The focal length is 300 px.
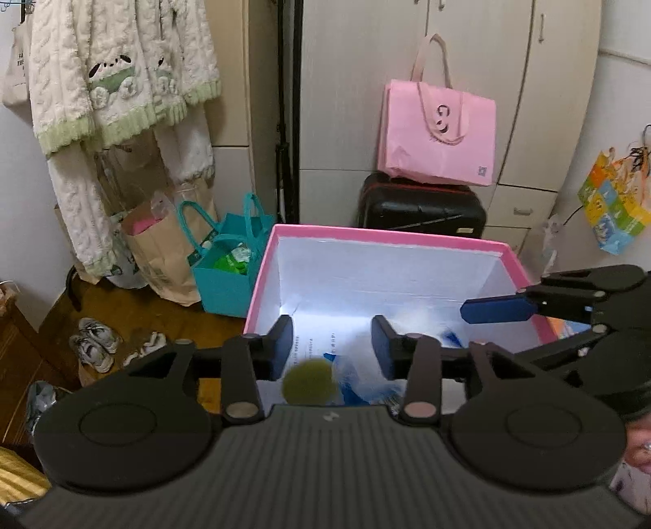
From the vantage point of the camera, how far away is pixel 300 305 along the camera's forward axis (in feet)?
0.964

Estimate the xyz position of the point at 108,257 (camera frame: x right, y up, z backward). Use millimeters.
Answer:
(-552, -17, -614)

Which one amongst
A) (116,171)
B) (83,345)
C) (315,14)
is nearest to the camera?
(315,14)

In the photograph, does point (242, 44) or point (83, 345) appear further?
point (83, 345)

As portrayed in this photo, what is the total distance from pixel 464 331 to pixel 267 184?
101.6 centimetres

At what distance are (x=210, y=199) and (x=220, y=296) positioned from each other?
34.0 cm

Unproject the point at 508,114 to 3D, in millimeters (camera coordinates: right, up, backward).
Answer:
(584, 441, -786)

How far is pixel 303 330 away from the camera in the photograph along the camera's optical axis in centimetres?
28.5

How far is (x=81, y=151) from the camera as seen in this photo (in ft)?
1.535

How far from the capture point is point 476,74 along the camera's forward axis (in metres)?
0.711

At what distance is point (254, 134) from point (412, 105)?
540 mm

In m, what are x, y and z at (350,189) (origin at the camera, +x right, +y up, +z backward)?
(0.072, 0.200, -0.966)

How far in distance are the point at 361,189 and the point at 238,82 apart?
53.7 cm

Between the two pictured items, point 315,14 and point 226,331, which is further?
point 226,331

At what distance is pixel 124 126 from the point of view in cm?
50.8

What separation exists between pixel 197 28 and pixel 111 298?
43.80 inches

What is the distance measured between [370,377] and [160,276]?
2.703ft

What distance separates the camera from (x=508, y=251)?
0.769ft

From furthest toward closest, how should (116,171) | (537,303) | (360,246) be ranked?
(116,171)
(360,246)
(537,303)

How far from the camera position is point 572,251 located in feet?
2.968

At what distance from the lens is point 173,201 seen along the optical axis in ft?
2.710

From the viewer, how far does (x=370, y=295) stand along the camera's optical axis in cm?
28.1

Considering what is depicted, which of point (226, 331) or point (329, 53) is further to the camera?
point (226, 331)
